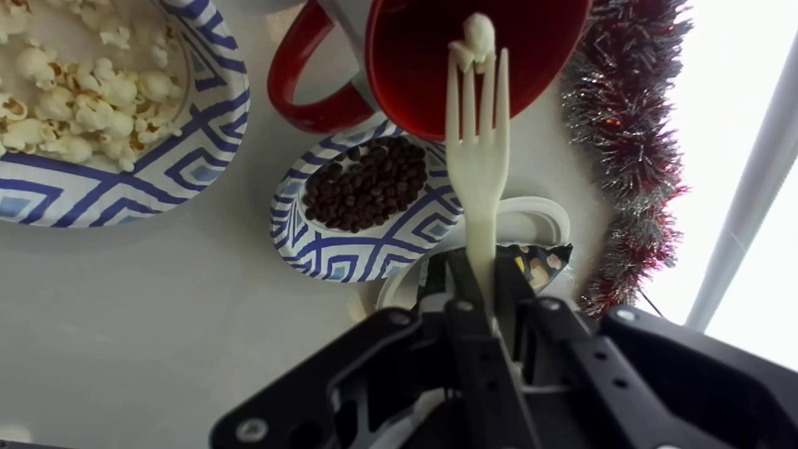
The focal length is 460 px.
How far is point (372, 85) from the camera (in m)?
0.149
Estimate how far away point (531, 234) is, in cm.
46.1
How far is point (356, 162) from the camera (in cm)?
31.8
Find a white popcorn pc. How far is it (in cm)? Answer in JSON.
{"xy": [479, 38], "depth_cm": 15.8}
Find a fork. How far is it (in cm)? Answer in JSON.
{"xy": [479, 168], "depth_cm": 17.0}
